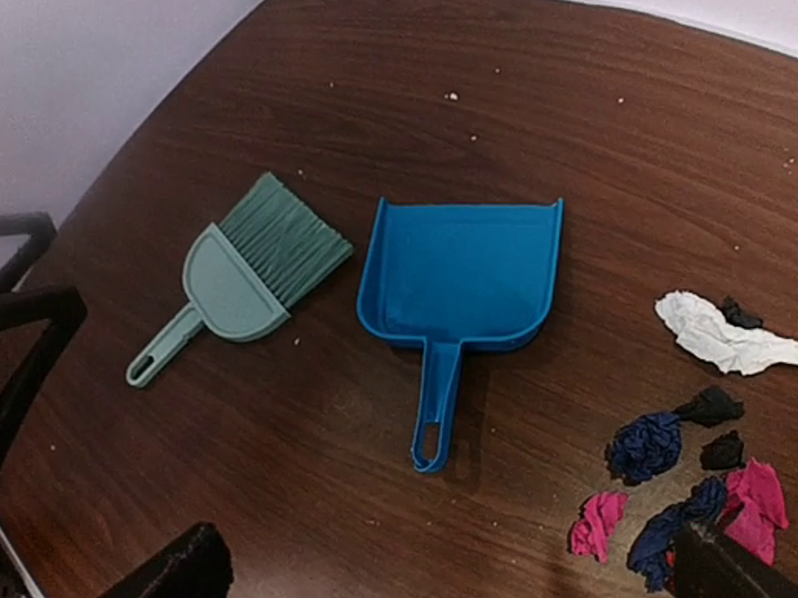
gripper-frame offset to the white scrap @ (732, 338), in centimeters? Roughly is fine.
The fingertips will meet the white scrap @ (732, 338) after a gripper-frame move of 16 cm right, 5 cm down and 17 cm forward.
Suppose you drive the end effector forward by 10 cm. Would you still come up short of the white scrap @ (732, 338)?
yep
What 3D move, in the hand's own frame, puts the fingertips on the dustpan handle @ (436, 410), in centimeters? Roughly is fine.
It's 1 cm left, 9 cm down and 16 cm forward in the gripper's frame.
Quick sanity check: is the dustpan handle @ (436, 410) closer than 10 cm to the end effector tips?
nope
